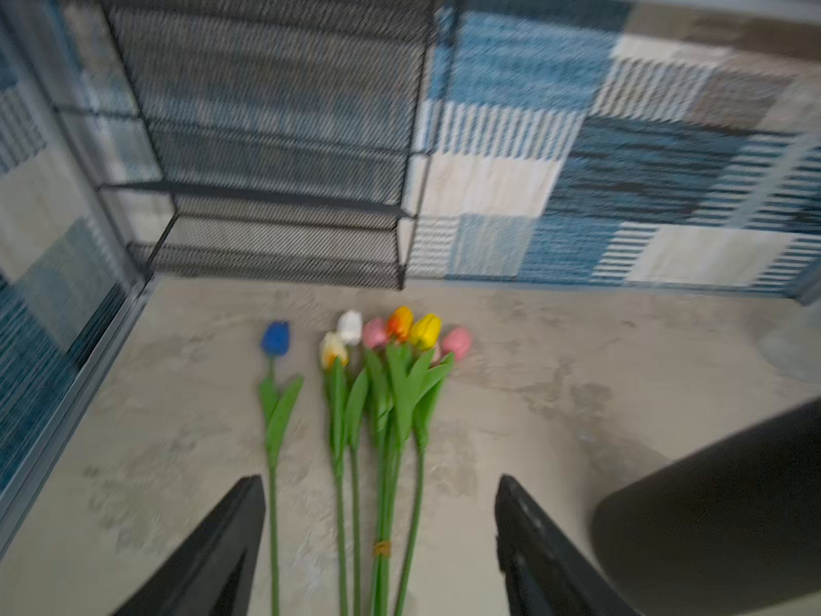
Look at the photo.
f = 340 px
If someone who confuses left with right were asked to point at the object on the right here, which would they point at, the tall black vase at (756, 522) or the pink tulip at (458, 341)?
the pink tulip
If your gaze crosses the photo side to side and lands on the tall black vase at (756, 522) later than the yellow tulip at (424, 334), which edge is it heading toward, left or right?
right
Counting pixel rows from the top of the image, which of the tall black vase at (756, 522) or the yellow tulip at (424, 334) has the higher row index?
the tall black vase
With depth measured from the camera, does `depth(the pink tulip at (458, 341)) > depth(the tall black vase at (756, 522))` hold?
yes
